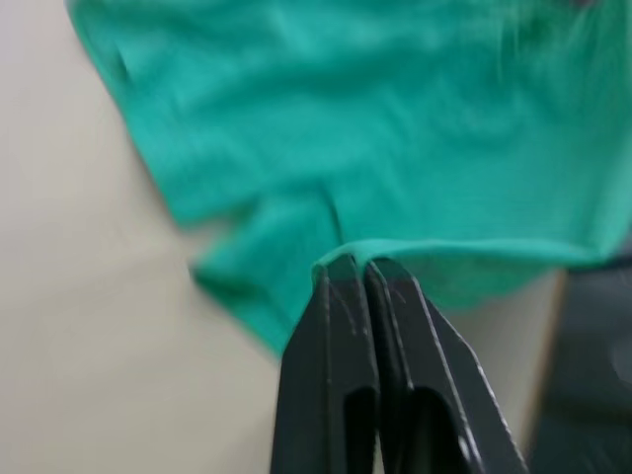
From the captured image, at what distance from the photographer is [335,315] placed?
66mm

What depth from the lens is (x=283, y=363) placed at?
0.063m

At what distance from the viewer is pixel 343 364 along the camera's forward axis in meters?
0.058

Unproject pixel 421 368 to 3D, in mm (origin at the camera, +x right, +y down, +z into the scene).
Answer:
(16, 20, 59)

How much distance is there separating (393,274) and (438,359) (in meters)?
0.020

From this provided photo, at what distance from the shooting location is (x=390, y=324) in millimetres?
66

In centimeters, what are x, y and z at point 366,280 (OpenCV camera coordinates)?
(1.0, 0.9, 7.7)

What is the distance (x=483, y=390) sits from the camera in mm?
58

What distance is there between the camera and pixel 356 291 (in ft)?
0.232

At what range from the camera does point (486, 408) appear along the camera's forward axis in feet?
0.184

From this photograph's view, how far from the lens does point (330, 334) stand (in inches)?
2.46

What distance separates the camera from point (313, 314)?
0.068 metres

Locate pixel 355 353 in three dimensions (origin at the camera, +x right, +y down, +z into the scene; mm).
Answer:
(6, 18, 60)
